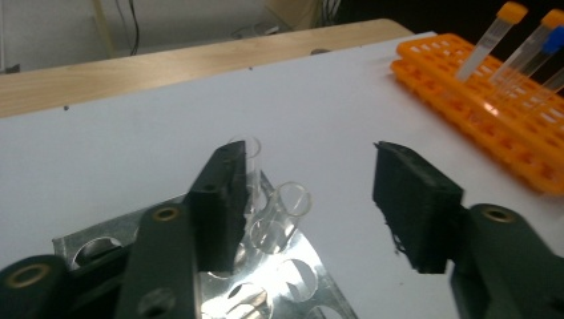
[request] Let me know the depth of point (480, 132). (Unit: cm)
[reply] 32.1 centimetres
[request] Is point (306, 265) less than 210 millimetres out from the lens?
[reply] yes
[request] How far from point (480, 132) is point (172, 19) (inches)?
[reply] 74.5 inches
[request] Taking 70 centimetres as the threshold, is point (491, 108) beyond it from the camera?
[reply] no
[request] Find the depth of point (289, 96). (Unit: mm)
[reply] 338 millimetres
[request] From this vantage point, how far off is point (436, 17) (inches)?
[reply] 42.9 inches
